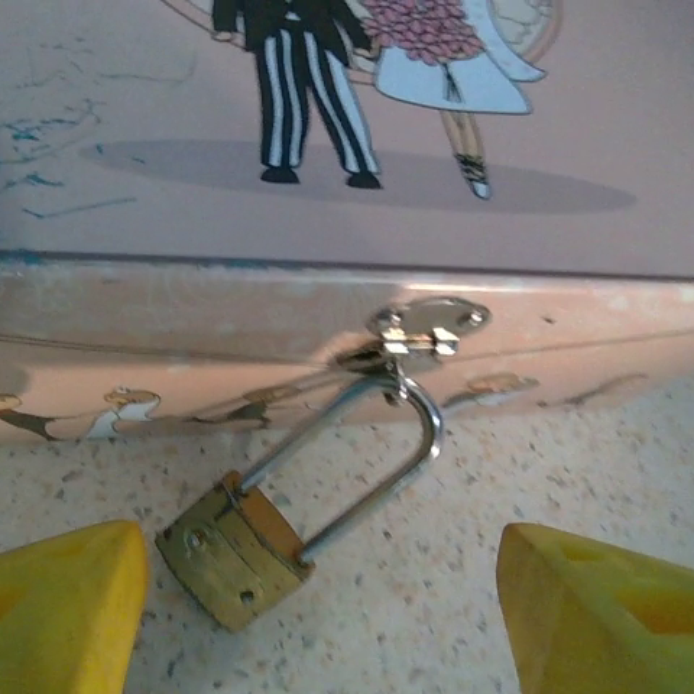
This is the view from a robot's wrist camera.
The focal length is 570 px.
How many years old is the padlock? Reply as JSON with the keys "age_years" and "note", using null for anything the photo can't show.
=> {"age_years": null, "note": "The padlock's age can't be told from the photo."}
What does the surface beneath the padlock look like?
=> Pale with darker speckles
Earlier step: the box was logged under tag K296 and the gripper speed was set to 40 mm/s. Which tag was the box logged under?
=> K296
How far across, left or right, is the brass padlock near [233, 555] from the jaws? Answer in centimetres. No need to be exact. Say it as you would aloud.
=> two centimetres left
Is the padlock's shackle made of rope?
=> No, it's metal.
